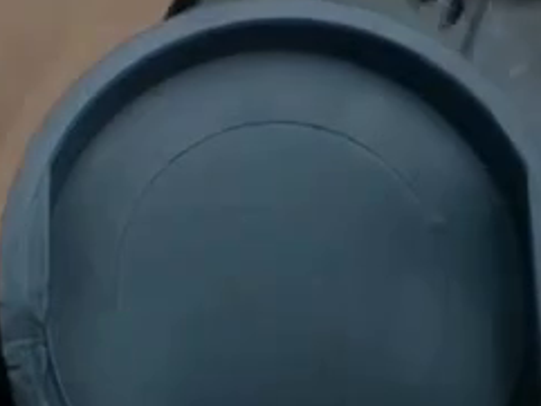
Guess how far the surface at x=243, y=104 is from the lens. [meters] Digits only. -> 0.094
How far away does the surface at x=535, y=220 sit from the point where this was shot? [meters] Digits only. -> 0.087
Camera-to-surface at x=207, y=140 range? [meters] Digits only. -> 0.093
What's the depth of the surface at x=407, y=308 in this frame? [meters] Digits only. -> 0.092
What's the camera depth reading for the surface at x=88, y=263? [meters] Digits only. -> 0.089
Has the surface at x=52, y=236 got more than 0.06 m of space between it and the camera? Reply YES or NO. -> YES
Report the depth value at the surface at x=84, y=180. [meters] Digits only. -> 0.089
